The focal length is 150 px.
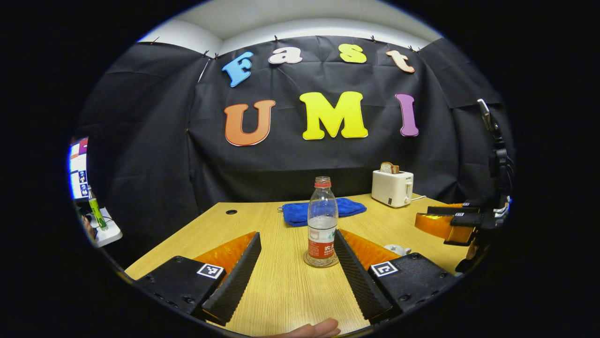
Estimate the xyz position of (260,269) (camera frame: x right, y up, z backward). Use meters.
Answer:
(-0.089, -0.253, -0.259)

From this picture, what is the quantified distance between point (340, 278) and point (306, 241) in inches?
7.03

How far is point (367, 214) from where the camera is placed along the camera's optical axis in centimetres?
52.8

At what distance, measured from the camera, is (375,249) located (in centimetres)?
9.6

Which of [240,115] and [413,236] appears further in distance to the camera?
[240,115]

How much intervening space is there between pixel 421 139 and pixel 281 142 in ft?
2.945

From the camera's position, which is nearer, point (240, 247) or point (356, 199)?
point (240, 247)

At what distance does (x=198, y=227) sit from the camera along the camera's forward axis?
0.412 metres

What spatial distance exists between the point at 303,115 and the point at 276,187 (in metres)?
0.444

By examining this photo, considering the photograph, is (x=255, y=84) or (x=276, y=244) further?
(x=255, y=84)

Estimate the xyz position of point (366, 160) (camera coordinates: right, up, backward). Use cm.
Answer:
(36.6, 6.4, -74.5)

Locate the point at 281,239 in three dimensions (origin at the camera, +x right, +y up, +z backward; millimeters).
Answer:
(-54, -234, -402)

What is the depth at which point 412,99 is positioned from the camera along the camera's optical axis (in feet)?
2.136

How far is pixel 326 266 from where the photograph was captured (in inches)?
10.32

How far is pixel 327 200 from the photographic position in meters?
0.262

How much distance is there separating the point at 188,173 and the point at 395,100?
1299 millimetres

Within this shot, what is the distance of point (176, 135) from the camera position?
0.557 meters

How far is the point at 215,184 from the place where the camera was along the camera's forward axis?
728 mm

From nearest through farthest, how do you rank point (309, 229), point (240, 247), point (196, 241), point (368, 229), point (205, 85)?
point (240, 247), point (309, 229), point (196, 241), point (368, 229), point (205, 85)

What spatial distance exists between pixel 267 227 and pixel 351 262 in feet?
1.445

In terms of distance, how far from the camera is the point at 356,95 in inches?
28.24

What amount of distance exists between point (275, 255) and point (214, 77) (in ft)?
3.731

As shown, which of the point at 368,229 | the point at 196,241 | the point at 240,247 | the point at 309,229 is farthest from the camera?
the point at 368,229
